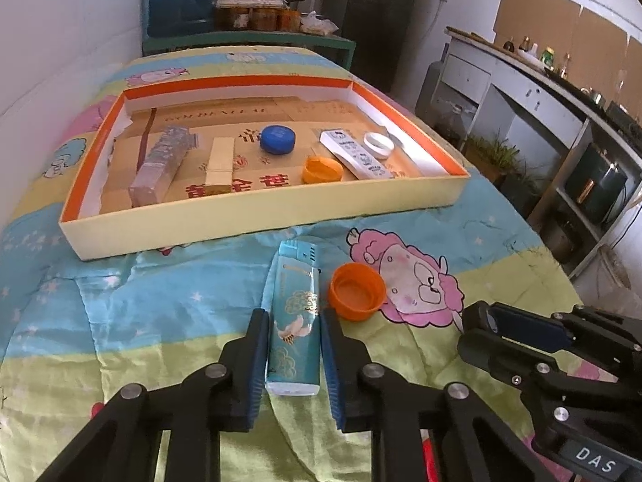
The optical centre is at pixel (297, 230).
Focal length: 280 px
where is the teal lighter relative to the camera? answer as x, y, z in cm, using x right, y down, z forward. Answer: (0.0, 3.5, 11.4)
xyz of the white printed packet relative to the camera, in cm, axes x right, y down, z forward. Answer: (5.1, -7.4, 22.3)
